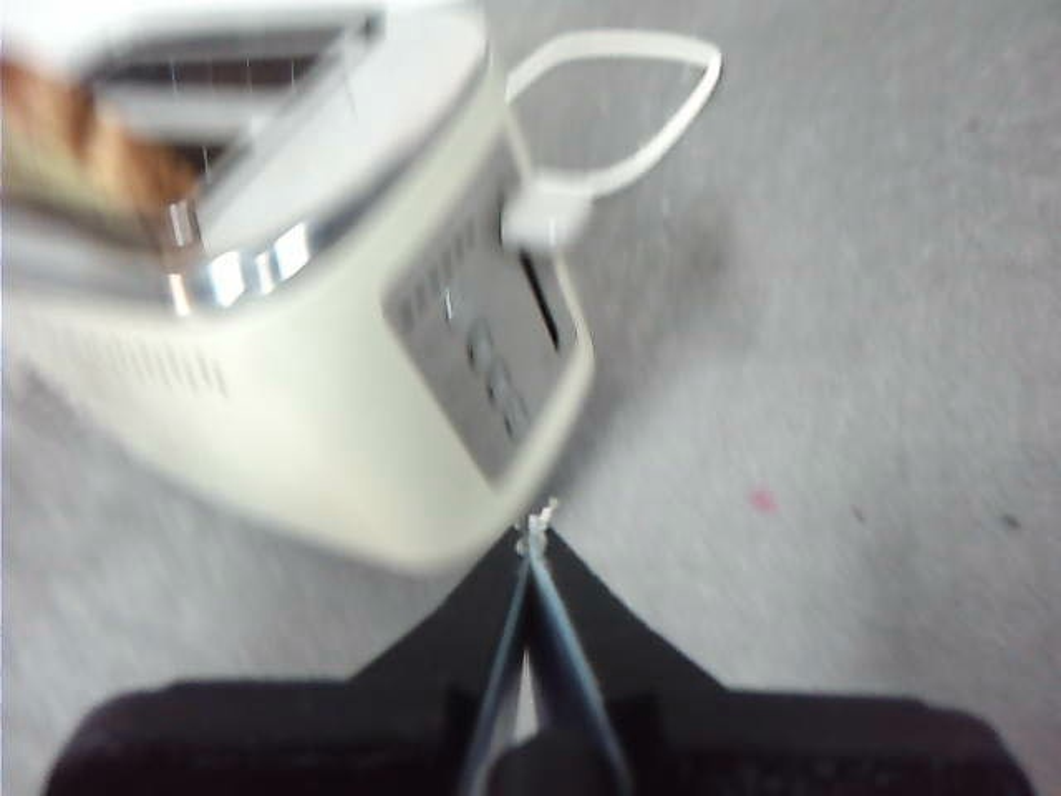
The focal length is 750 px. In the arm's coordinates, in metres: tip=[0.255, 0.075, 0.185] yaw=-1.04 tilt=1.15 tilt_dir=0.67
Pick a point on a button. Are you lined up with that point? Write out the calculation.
Button: at (539, 218)
Spot straight below the gripper: below the image
Error right in the image ~ -0.009 m
Error up in the image ~ 0.147 m
Image right, in the arm's axes = (cos(yaw), sin(yaw)) = (cos(-1.04), sin(-1.04)) = (0.506, -0.862)
Image up, in the arm's axes = (-sin(yaw), cos(yaw)) = (0.862, 0.506)
Move = error right * image right + error up * image up = -0.009 * (0.506, -0.862) + 0.147 * (0.862, 0.506) = (0.122, 0.082) m
New position = tip + move = (0.255, 0.075) + (0.122, 0.082) = (0.377, 0.157) m
Distance to move = sqrt(0.122**2 + 0.082**2) = 0.147 m
Lined up (within 0.02 m)? 0.147 >= 0.02, so no
